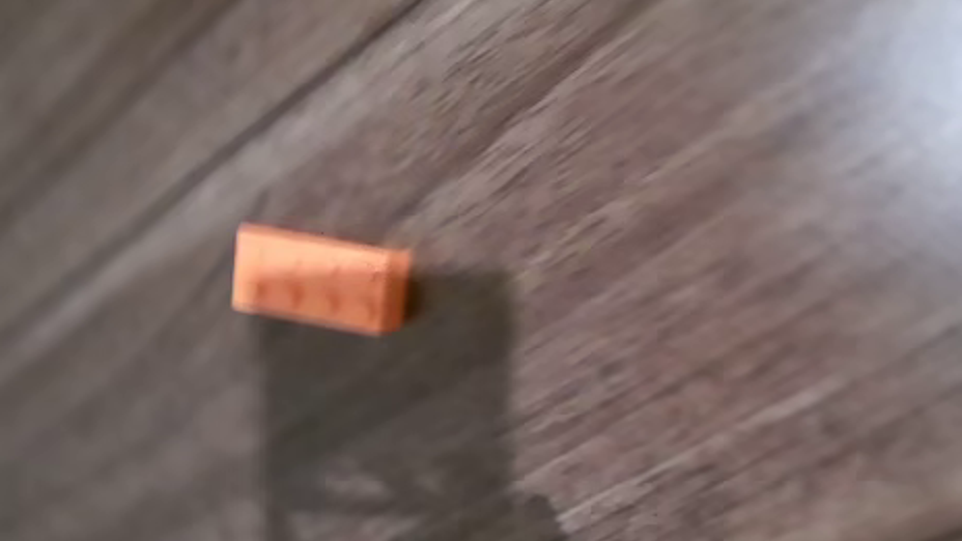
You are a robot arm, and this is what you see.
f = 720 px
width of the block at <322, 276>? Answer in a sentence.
A gripper closing on the block at <322, 276> needs an opening of about 0.02 m.
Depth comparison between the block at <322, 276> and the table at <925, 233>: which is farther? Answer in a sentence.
From the camera's viewpoint, the farther of the block at <322, 276> and the table at <925, 233> is the block.
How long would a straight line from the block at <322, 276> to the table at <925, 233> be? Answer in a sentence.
A string stretched from the block at <322, 276> to the table at <925, 233> would measure 0.12 m.
